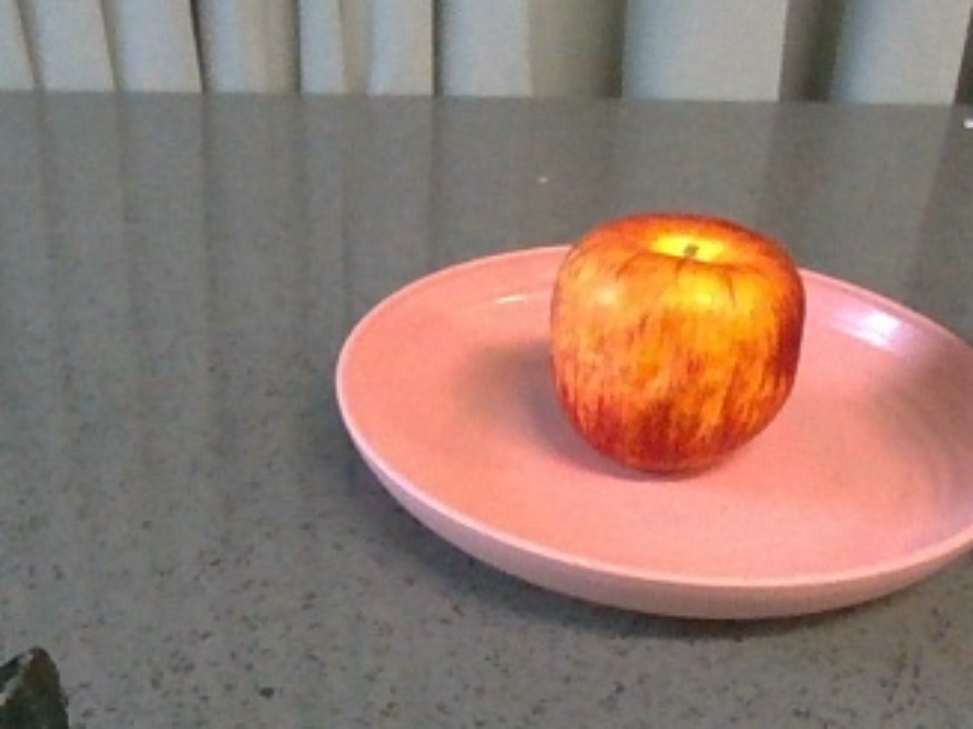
In this picture, the plate at <891, 465> is positioned, with respect to the apple, to the right.
The vertical direction in the picture that takes the apple to the plate at <891, 465> is down.
